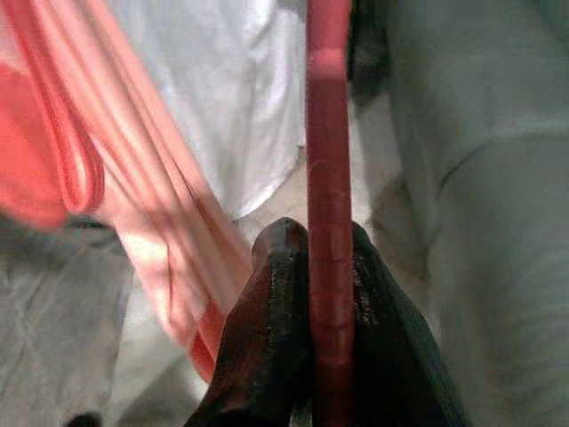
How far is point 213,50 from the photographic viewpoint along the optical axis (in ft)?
1.866

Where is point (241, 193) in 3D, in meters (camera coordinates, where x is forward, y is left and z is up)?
(0.854, 0.104, 0.036)

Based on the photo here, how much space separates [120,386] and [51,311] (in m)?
0.233

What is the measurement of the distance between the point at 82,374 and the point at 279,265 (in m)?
0.803

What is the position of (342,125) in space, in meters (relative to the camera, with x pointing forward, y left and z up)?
(0.062, -0.010, 0.014)

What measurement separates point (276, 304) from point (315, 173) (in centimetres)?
2.4

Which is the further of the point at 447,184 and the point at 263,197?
the point at 263,197

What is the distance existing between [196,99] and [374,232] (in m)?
0.517

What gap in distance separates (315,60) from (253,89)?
2.113 ft

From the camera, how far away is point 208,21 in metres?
0.532

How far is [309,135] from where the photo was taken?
0.063 m

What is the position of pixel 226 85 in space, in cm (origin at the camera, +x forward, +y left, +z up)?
(62.6, 10.3, 21.5)

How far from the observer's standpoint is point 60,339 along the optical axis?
0.729 metres

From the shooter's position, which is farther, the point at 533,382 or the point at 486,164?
the point at 486,164

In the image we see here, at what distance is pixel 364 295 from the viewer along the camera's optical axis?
0.207 ft

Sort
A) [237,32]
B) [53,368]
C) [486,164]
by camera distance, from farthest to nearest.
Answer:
[53,368] → [237,32] → [486,164]

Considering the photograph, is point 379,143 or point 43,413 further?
point 379,143

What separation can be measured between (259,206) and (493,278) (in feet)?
1.949

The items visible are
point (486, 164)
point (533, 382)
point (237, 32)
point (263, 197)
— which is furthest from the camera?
point (263, 197)

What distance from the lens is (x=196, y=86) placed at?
58.4 centimetres

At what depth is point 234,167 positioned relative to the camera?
76.8 centimetres

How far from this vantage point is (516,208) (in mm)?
435

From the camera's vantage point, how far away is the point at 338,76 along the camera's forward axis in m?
0.063
